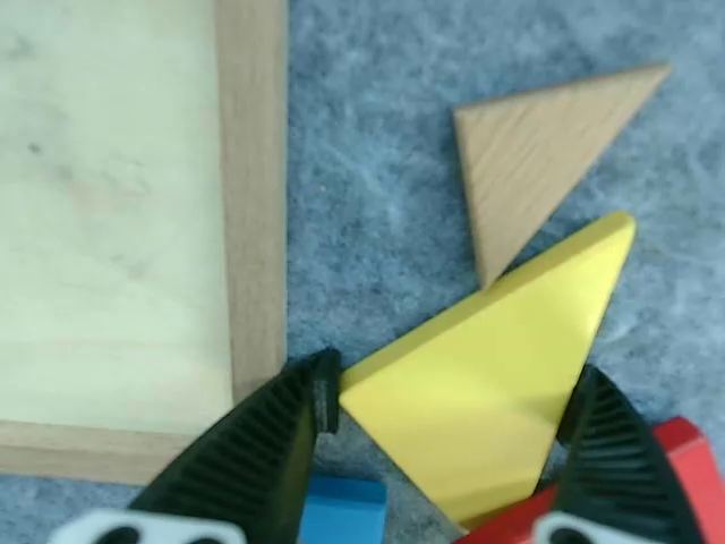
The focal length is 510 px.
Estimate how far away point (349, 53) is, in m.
0.087
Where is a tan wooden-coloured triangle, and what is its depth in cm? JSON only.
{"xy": [529, 144], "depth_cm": 8.4}
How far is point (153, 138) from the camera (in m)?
0.090
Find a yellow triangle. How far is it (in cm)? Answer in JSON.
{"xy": [465, 399], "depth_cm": 10.6}
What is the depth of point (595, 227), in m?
0.093
